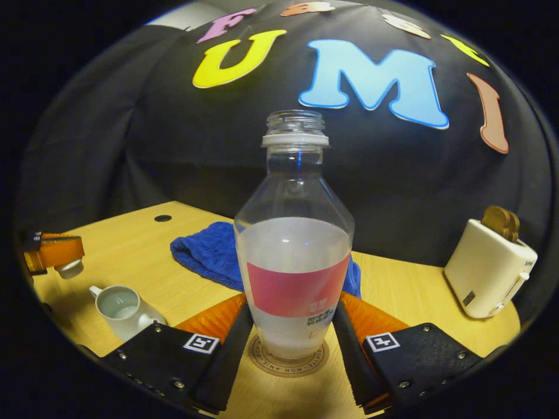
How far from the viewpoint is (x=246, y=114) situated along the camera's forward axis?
16.88 inches

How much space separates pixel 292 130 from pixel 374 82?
422mm

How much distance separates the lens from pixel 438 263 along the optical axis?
31.5 centimetres

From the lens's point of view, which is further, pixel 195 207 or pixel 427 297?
pixel 195 207

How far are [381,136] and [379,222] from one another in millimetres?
215

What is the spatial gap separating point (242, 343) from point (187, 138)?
0.640m

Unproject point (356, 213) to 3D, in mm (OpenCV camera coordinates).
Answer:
(170, 10, 385)

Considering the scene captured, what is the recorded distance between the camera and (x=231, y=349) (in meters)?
0.061

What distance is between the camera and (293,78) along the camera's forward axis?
0.359 metres

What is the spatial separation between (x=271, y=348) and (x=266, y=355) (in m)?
0.042

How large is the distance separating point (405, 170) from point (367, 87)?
9.28 inches

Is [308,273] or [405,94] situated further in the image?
[405,94]

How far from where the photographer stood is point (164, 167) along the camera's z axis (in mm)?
557

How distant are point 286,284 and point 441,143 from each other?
447 millimetres

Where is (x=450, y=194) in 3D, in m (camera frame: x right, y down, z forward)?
(0.375, -0.043, 0.279)

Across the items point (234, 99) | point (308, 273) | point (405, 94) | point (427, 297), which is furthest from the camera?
point (234, 99)

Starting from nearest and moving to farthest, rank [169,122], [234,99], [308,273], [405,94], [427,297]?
[308,273] → [427,297] → [405,94] → [234,99] → [169,122]

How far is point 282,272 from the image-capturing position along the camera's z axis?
68mm

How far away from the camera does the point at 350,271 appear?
0.227m

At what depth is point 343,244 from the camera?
7.3 cm

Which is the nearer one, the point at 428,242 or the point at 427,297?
the point at 427,297

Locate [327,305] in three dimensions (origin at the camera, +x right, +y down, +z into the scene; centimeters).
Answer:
(2.4, 5.5, 8.0)

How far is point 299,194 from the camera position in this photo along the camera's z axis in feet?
0.244
